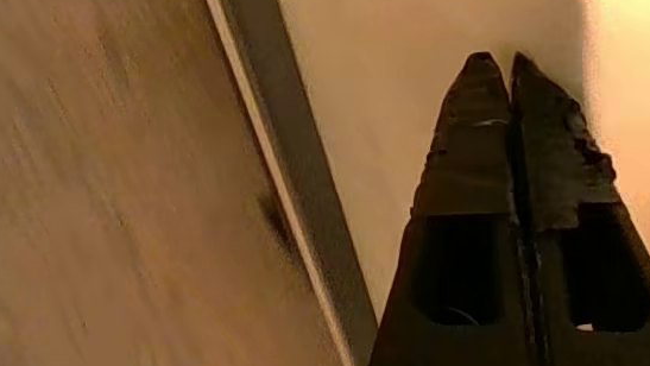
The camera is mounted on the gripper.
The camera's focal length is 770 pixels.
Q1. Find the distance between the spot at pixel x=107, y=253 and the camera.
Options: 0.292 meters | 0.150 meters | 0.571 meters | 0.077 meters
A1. 0.571 meters

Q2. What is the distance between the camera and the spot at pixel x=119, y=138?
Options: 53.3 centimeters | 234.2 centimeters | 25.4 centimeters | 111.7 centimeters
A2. 53.3 centimeters

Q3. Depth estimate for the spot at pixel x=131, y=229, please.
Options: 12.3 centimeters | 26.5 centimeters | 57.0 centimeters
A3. 57.0 centimeters

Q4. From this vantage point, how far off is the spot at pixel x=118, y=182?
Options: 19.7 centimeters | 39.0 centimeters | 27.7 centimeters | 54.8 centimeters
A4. 54.8 centimeters

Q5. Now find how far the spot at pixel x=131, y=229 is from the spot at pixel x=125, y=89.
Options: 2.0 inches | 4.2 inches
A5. 4.2 inches

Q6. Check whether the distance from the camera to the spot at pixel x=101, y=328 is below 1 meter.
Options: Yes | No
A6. Yes

